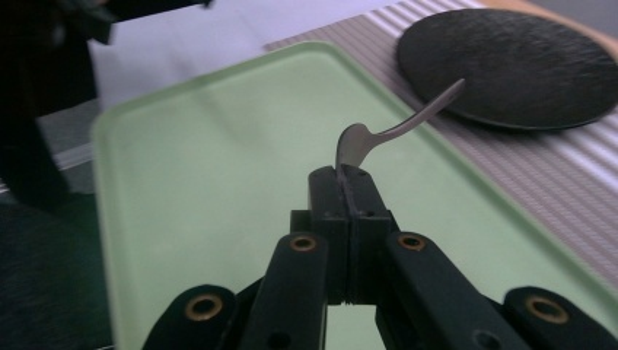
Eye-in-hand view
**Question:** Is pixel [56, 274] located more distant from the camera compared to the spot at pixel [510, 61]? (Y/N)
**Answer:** N

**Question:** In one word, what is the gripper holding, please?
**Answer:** Spoon

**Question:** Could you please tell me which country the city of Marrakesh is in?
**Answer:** Marrakesh is in Morocco.

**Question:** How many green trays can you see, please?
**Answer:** One green tray.

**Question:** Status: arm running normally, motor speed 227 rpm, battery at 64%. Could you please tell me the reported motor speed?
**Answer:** 227 rpm.

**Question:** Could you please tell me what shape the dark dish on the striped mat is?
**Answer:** The dark dish is round.

